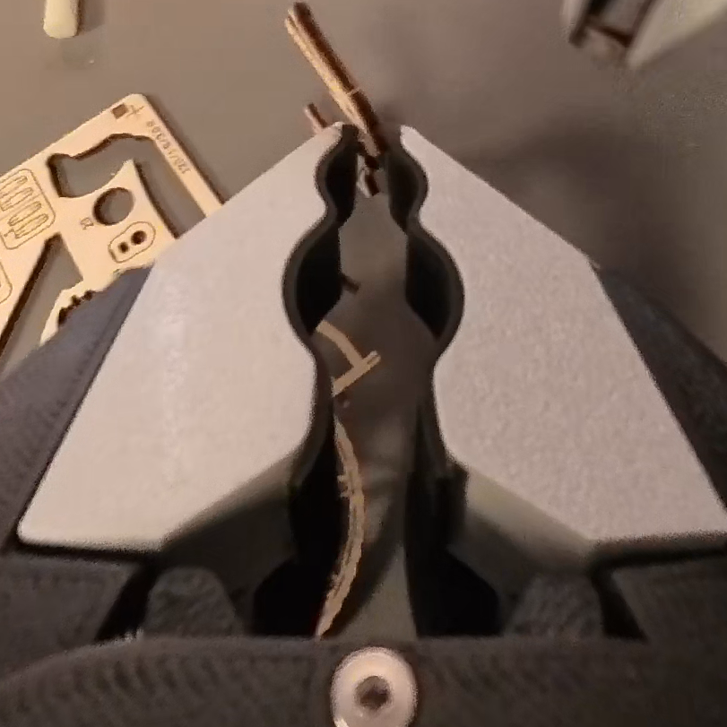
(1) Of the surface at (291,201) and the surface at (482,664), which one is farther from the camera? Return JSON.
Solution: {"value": "surface at (291,201)"}
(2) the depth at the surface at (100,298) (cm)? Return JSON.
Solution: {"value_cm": 9.2}
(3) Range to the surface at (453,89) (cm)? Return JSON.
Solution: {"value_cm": 18.5}
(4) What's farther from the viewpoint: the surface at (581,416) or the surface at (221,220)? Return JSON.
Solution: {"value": "surface at (221,220)"}
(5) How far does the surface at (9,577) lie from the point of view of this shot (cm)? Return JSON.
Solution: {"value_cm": 6.7}
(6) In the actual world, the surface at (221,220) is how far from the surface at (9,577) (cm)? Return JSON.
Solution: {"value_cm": 5.3}
